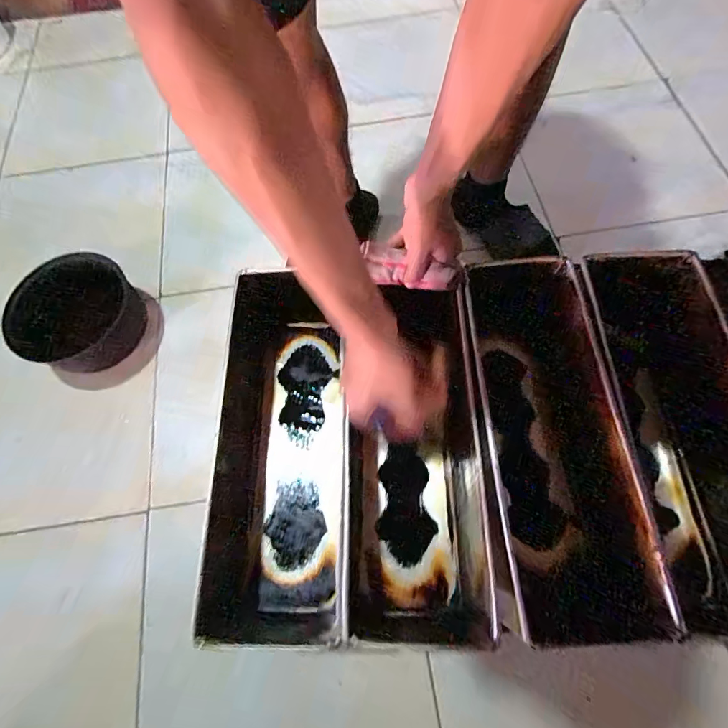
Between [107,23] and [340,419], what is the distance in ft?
4.327

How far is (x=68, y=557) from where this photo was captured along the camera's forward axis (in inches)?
26.56

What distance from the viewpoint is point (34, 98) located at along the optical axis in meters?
1.017

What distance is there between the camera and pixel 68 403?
80.3cm

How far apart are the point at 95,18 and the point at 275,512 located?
1404 millimetres

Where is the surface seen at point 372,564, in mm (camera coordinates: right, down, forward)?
(10, 241, 497)

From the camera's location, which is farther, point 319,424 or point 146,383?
point 146,383

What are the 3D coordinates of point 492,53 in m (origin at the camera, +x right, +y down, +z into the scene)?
(0.099, -0.240, 0.311)

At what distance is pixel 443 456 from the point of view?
1.780 feet

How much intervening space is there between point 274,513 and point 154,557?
25.1 centimetres

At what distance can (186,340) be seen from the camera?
0.758m

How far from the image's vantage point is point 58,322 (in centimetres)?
66.5

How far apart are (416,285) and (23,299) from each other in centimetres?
65.2

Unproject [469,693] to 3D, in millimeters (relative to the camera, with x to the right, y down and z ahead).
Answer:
(143, 446, 569)

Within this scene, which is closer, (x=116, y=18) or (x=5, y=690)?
(x=5, y=690)

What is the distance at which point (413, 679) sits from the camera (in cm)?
56.8

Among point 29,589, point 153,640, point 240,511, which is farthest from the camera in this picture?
point 29,589

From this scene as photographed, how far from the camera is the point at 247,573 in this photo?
0.494 m

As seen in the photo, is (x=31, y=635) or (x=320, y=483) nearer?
(x=320, y=483)

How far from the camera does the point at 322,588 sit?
1.604ft

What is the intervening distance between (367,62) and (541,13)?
116.6cm

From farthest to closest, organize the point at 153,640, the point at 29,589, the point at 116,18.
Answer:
the point at 116,18 > the point at 29,589 > the point at 153,640

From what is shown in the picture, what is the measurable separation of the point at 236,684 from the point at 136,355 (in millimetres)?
544
